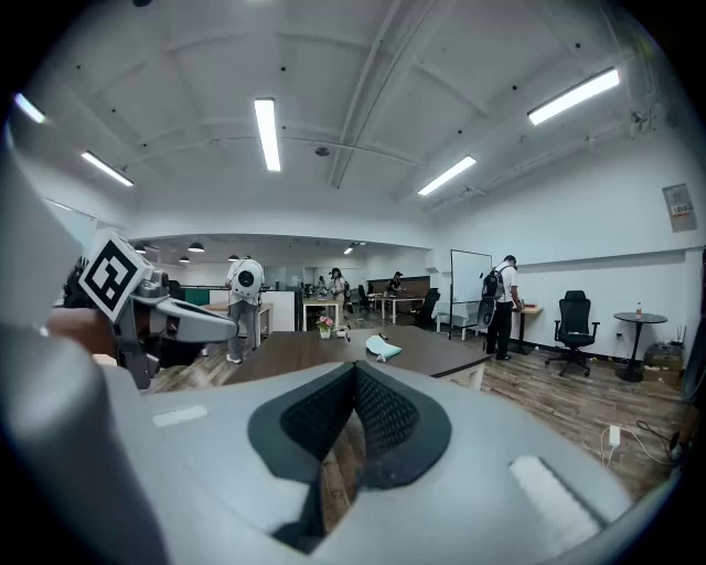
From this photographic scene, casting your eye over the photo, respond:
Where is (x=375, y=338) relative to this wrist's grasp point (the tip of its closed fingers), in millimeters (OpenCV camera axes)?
(117, 278, 809)

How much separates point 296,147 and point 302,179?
0.888 meters

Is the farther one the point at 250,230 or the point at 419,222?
the point at 419,222

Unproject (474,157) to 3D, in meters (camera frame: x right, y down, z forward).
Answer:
(1.953, -2.028, 2.023)

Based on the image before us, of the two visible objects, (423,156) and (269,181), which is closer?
(423,156)

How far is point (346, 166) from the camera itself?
2.780 m

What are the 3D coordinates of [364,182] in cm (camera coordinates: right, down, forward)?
(18.3, -217.1, 339.4)

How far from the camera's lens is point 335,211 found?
3.468m

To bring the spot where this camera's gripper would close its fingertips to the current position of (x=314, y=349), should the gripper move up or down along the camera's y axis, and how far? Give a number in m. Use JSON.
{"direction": "down", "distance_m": 0.336}

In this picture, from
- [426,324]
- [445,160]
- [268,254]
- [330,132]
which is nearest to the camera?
[330,132]

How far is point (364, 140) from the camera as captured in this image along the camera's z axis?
2.115m

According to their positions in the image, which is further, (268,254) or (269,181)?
(268,254)

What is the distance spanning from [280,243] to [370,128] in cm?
414.1

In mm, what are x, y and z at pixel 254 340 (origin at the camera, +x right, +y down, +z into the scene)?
(-1369, 809, 1959)

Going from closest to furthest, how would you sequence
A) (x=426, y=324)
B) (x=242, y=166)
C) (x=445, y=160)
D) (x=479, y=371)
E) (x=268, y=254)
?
(x=479, y=371), (x=445, y=160), (x=242, y=166), (x=426, y=324), (x=268, y=254)

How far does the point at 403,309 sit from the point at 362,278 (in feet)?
5.757

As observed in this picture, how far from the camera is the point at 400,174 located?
3.003 meters

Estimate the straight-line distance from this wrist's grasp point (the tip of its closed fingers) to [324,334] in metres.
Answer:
1.032

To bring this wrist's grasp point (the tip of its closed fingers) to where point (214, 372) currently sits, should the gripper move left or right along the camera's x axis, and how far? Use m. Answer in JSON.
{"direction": "left", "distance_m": 1.738}

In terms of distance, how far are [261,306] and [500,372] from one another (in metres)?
3.654

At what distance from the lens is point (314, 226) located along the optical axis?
10.965 ft

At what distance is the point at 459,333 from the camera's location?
318.3cm

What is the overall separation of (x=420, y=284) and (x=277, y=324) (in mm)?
3980

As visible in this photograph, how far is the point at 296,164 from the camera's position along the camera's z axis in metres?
2.812

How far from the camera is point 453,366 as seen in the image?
62.8 centimetres

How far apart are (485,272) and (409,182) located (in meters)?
2.399

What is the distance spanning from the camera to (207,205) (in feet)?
8.726
